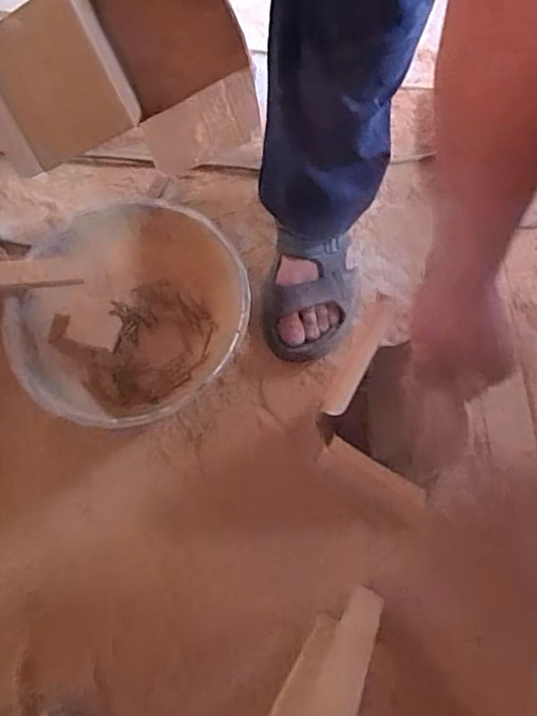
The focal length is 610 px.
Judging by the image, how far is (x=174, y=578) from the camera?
2.164 feet

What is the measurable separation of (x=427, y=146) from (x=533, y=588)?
56.5cm

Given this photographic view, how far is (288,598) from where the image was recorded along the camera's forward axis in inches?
25.62

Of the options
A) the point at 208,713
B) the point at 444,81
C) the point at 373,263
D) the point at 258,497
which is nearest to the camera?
the point at 444,81

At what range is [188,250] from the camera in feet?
2.503

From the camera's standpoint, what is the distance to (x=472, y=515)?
687 millimetres

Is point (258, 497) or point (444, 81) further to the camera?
point (258, 497)

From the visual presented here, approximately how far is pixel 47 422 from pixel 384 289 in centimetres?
43.3

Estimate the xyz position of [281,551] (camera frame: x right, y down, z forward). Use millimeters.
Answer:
(11, 185, 668)

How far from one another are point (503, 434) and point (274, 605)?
30.4 centimetres

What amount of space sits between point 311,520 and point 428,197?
1.466 feet

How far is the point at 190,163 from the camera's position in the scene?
44.7 centimetres

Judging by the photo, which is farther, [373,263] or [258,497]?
[373,263]

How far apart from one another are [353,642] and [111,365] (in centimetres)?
37.8

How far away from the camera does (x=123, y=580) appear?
0.656 meters

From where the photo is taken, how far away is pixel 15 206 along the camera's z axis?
0.803 m

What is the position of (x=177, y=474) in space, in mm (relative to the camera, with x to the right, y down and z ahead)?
(-101, 117, 697)

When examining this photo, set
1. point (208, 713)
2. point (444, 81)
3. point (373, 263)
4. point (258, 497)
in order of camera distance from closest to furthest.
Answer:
point (444, 81), point (208, 713), point (258, 497), point (373, 263)

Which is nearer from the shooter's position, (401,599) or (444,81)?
(444,81)

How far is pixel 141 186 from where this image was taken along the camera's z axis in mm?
823

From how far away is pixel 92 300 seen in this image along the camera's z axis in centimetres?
74.5

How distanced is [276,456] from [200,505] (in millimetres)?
95

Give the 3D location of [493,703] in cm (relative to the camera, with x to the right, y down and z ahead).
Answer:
(20.2, 29.9, 63.1)
